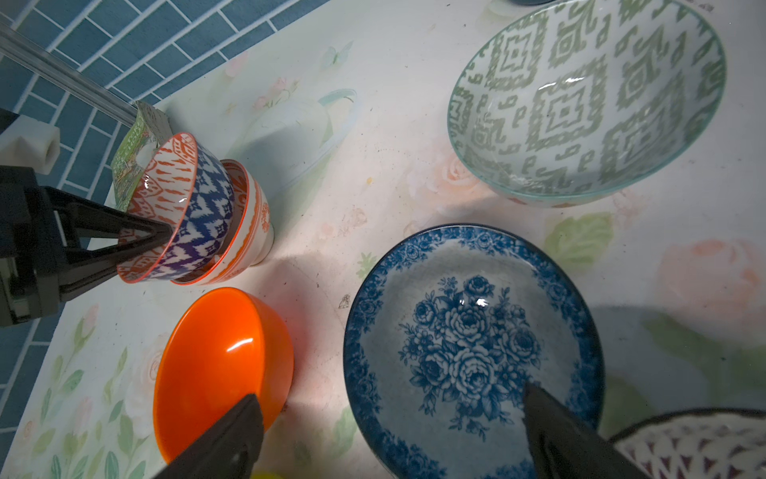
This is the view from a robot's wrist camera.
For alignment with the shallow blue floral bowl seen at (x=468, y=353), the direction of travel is right.
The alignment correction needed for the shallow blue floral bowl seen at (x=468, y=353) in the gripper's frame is 1.9 in right and 1.6 in down.
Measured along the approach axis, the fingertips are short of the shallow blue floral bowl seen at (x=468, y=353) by 2.4 in.
